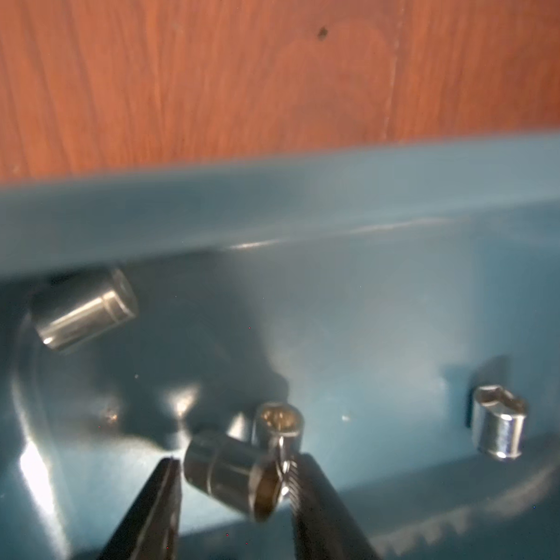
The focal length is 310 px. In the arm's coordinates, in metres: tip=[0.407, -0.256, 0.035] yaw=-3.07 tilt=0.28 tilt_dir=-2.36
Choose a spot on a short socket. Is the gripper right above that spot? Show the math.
Short socket: pixel (234, 471)
Going straight down, the gripper lands at: (240, 462)
Error right in the picture ~ -0.003 m
Error up in the picture ~ 0.003 m
Picture right, in the arm's axes = (cos(yaw), sin(yaw)) = (cos(-3.07), sin(-3.07)) = (-0.997, -0.072)
Picture up, in the arm's axes = (-sin(yaw), cos(yaw)) = (0.072, -0.997)
Move = error right * picture right + error up * picture up = -0.003 * (-0.997, -0.072) + 0.003 * (0.072, -0.997) = (0.003, -0.003) m
Target = tip + move = (0.407, -0.256) + (0.003, -0.003) = (0.410, -0.259) m
Length of the move = sqrt(0.003**2 + (-0.003)**2) = 0.004 m
Lined up (within 0.02 m)? 0.004 < 0.02, so yes
